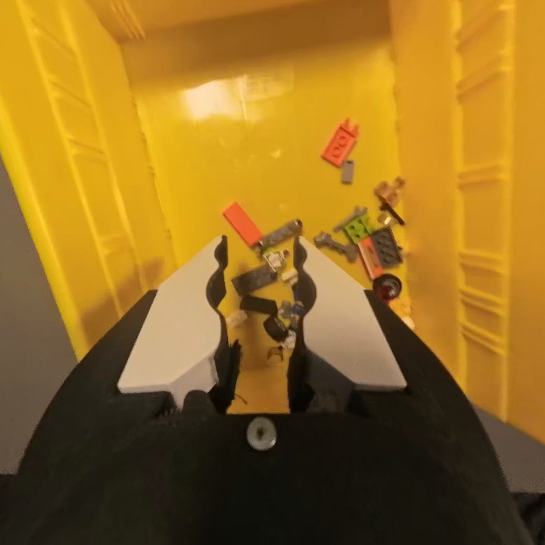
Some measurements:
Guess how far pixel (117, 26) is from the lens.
15 centimetres.
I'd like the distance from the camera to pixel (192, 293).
9 centimetres.
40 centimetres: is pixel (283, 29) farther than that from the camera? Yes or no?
No.
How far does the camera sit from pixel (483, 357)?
16 centimetres.
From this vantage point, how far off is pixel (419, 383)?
7 centimetres.
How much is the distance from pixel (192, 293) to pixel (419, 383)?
7 centimetres.
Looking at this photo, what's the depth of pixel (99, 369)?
7 centimetres.
